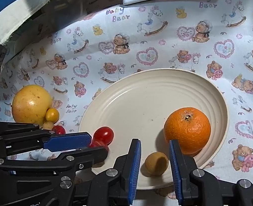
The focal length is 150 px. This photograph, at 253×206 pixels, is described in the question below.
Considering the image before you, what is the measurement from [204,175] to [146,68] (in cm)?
22.4

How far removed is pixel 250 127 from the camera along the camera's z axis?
14.6cm

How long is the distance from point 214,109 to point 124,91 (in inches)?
5.82

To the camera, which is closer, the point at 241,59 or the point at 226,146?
the point at 226,146

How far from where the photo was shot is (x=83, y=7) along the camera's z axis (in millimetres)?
256

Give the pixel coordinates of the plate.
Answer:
[220,107]

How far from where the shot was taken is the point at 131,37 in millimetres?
231

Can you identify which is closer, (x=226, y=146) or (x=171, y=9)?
(x=226, y=146)

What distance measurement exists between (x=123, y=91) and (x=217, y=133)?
0.546 ft

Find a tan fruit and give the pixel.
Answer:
(156, 164)

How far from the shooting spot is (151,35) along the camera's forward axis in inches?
8.76

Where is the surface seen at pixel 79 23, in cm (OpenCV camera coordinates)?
(-8.6, -13.3, 23.2)

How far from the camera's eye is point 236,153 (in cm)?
13.1

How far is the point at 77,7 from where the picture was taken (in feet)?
0.80

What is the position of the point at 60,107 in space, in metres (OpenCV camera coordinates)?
(-0.149, 0.009, 0.324)

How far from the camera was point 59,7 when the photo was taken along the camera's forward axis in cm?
22.6

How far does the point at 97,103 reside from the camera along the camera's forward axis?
24.5 cm

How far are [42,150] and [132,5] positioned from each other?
28.2 centimetres

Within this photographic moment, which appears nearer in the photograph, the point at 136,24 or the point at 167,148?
the point at 167,148
